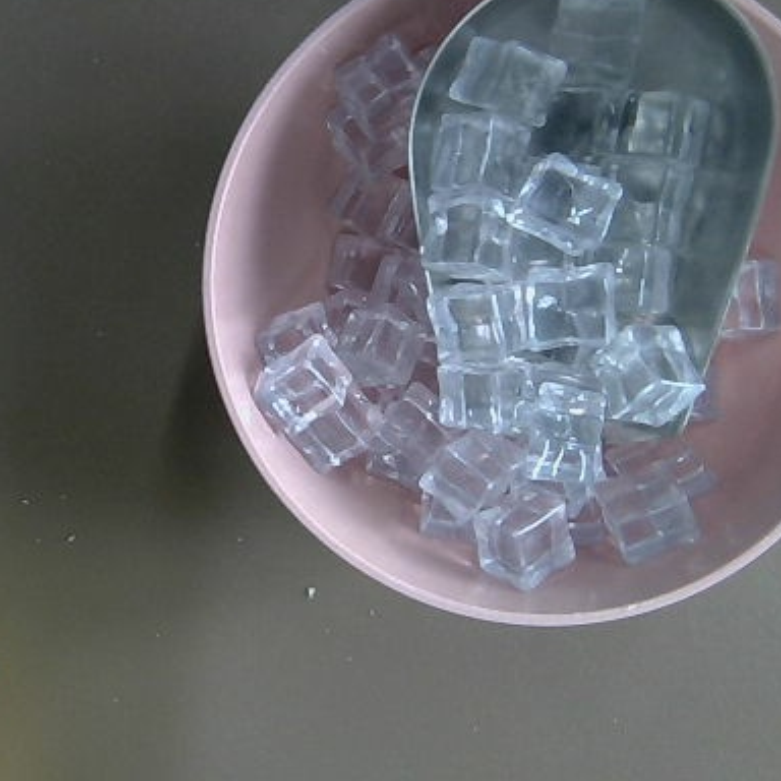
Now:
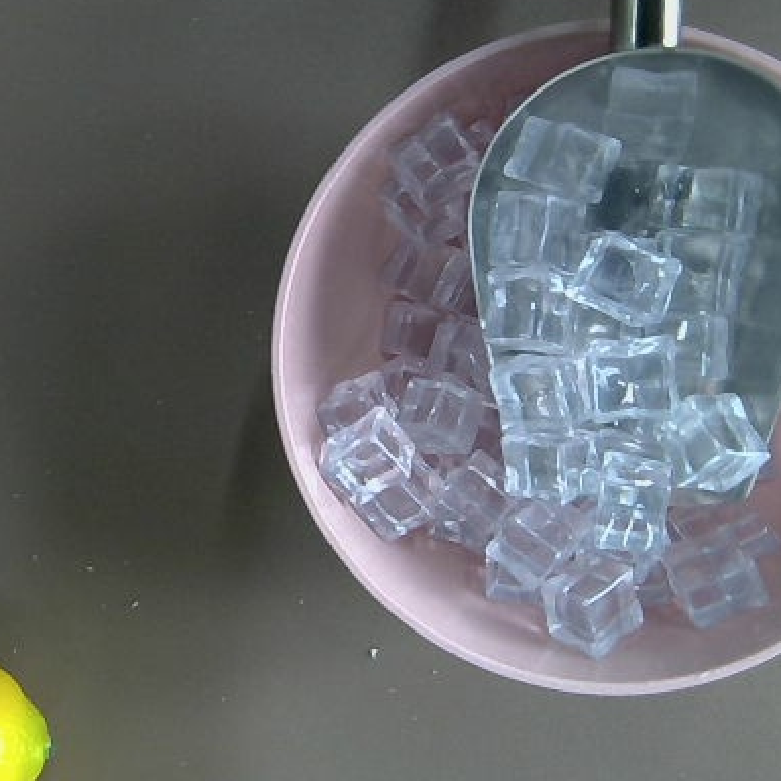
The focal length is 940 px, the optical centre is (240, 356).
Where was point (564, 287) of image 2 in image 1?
[504, 213]
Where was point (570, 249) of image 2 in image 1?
[513, 176]
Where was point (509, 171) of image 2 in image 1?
[453, 94]
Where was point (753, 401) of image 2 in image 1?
[691, 335]
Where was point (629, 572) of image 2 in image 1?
[562, 506]
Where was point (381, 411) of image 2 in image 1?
[317, 339]
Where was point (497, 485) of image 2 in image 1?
[433, 417]
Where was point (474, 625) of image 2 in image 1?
[405, 557]
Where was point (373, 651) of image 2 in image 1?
[310, 591]
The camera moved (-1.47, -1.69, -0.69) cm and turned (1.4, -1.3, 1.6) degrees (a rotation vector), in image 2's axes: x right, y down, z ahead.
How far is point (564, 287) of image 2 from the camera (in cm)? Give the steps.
Match in image 1: (504, 213)
Lens distortion: small
With the camera's turn undone = (504, 213) rotated by (-1.4, 1.3, -1.6) degrees = (522, 228)
Shift in y = 228 - 287 = -59 px
Pixels from centre = 228 - 356 = -128 px
Depth = (focal length * move down - pixels from centre * move ahead) / shift = (940 * (-1.69) - (-128) * (-0.69)) / (-59) = (-1588.6 - 88.32) / (-59) = -1676.92 / (-59) = 28.4 cm
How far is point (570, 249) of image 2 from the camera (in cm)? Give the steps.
Match in image 1: (513, 176)
Lens distortion: small
With the camera's turn undone = (513, 176) rotated by (-1.4, 1.3, -1.6) degrees = (530, 191)
Shift in y = 191 - 249 = -58 px
Pixels from centre = 191 - 356 = -165 px
Depth = (focal length * move down - pixels from centre * move ahead) / shift = (940 * (-1.69) - (-165) * (-0.69)) / (-58) = (-1588.6 - 113.85) / (-58) = -1702.45 / (-58) = 29.4 cm
